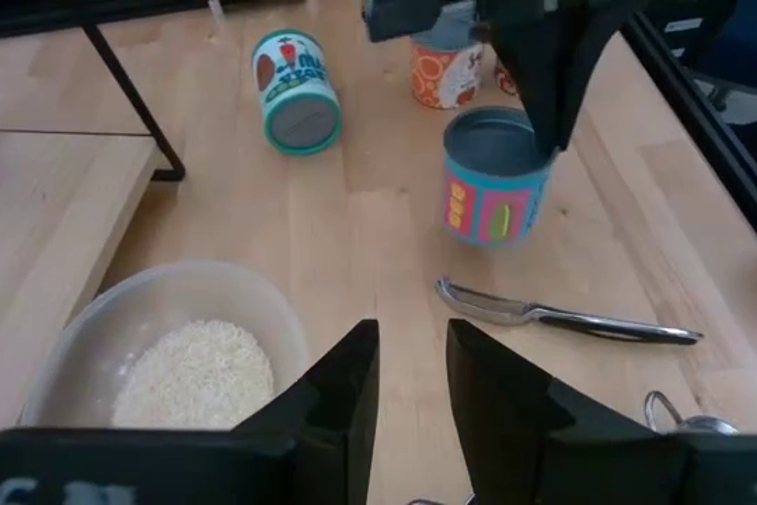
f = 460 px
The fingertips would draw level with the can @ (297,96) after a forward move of 259 millimeters.
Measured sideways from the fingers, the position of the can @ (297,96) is 64 millimeters to the left.
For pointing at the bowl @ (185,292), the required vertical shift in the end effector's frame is down.
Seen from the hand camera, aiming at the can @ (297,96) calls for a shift up.
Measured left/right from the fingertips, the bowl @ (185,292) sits 127 millimeters to the left.
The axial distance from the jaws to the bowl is 166 millimeters.
